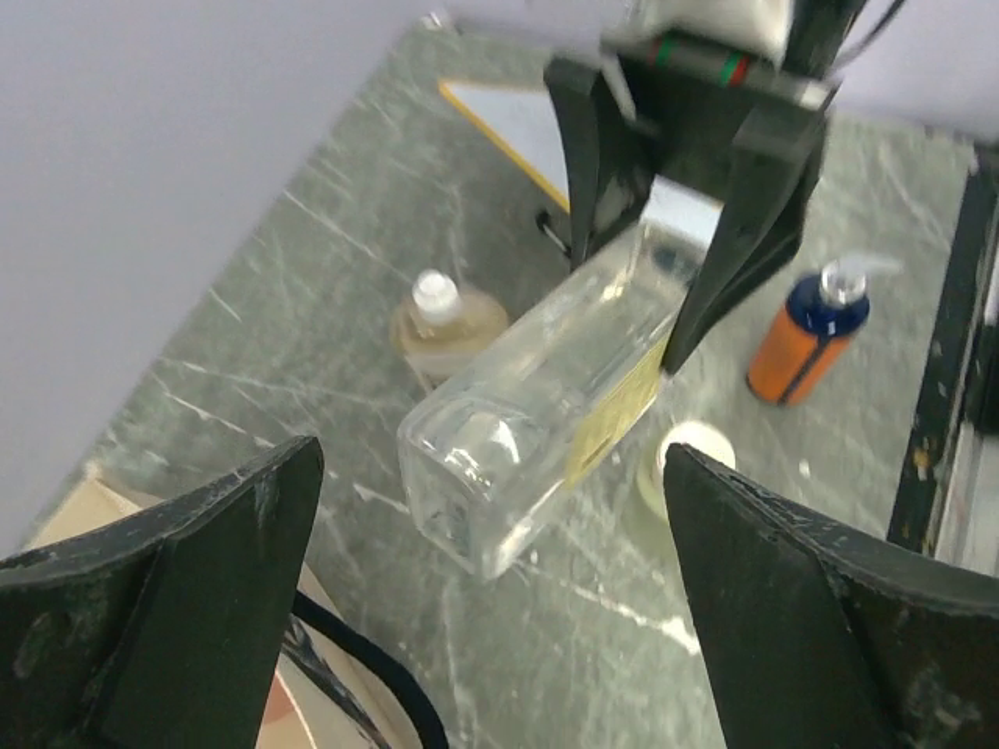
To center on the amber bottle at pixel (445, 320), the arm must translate left.
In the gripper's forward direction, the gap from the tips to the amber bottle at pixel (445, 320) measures 23 cm.
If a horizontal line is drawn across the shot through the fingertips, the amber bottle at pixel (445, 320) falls above it.
